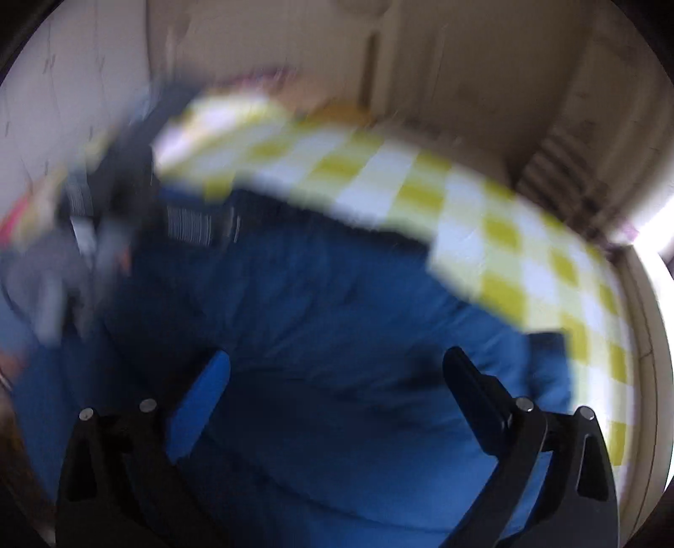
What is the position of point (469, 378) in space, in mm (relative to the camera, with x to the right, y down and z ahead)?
(51, 38, 85)

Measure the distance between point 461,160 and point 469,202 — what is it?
21.21 inches

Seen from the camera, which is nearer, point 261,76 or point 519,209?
point 519,209

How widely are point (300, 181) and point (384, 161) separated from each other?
0.438 ft

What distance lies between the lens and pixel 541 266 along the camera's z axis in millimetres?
254

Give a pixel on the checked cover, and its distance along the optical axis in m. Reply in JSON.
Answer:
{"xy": [485, 236], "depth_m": 0.273}

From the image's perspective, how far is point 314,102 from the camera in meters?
0.83

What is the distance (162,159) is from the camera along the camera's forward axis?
316 mm

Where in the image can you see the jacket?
(329, 316)

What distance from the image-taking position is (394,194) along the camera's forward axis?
30.1 centimetres

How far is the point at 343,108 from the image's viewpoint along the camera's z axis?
889 millimetres

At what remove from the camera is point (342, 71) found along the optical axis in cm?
84.8

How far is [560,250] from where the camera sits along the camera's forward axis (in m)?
0.28

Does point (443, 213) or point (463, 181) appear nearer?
point (443, 213)

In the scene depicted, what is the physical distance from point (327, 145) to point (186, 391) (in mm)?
382

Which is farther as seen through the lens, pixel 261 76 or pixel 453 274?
pixel 261 76

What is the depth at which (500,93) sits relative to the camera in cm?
66.1

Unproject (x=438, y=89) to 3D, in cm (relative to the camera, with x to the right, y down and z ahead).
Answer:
(40.3, -74.5, 77.4)

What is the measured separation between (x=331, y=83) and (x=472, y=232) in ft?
3.39
